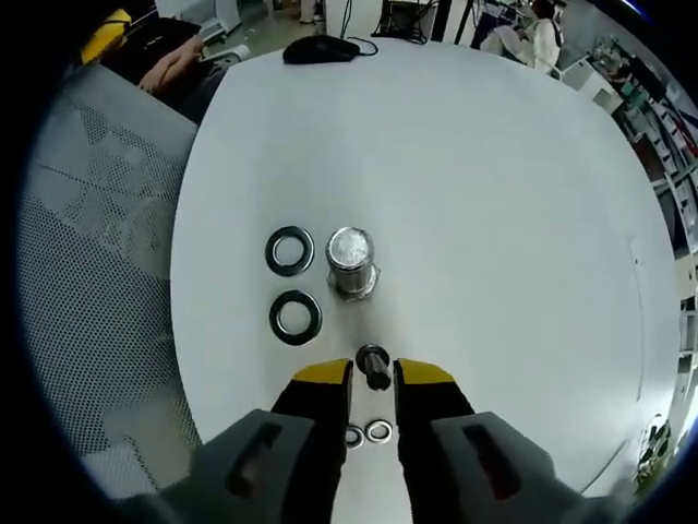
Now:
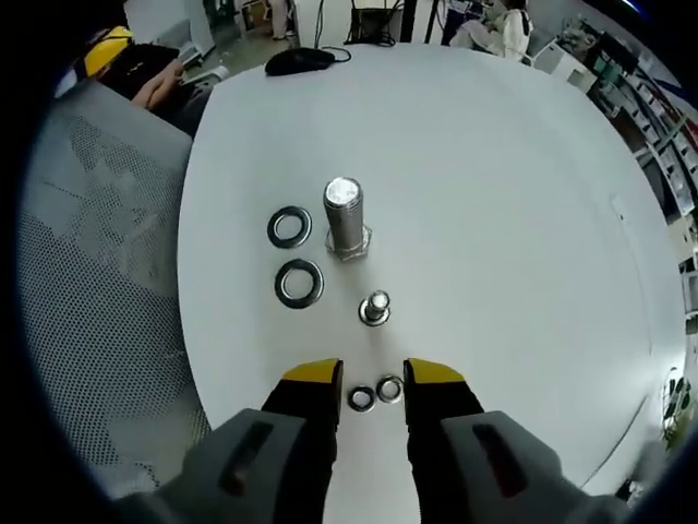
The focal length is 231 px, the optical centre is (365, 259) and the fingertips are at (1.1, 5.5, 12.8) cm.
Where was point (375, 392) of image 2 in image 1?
[364, 431]
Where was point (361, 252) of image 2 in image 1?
[366, 295]
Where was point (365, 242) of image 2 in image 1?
[372, 284]
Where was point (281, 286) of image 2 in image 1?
[277, 318]
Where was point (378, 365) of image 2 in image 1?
[369, 408]
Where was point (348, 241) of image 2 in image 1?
[352, 287]
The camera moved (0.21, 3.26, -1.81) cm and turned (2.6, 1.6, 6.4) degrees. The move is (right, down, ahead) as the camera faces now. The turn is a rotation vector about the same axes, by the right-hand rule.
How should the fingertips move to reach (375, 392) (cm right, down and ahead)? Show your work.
Match in image 1: (364, 431)
Lens distortion: too large to triangulate
Depth by eye: about 13.6 cm
Right of the camera: about 0.7 cm
Down from the camera: about 8.9 cm
Offset = (right, down, depth) - fingertips = (0.7, 8.9, 13.6) - (1.1, 5.5, 12.8) = (-0.4, 3.4, 0.8) cm
Would closing now pinch that exact spot? no
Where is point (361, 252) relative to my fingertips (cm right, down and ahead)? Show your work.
Match in image 1: (366, 295)
Lens distortion: small
With the camera's turn undone = (366, 295) rotated by (-2.6, -1.6, -6.4) degrees = (364, 306)
Disparity in y = 306 - 252 = 54 px
Pixels from centre = 306 - 259 = 47 px
Depth = (focal length * move down - pixels from centre * move ahead) / disparity = (231 * 3.26 - 47 * (-1.81)) / 54 = (753.06 - (-85.07)) / 54 = 838.13 / 54 = 15.5 cm
Right of the camera = (x - centre x) * depth / focal length = (361 - 365) * 15.5 / 231 = -0.3 cm
Down from the camera = (y - centre y) * depth / focal length = (252 - 259) * 15.5 / 231 = -0.5 cm
Offset = (right, down, depth) - fingertips = (-0.3, -0.5, 15.5) - (1.1, 5.5, 12.8) = (-1.4, -6.0, 2.7) cm
Would closing now pinch that exact spot? no
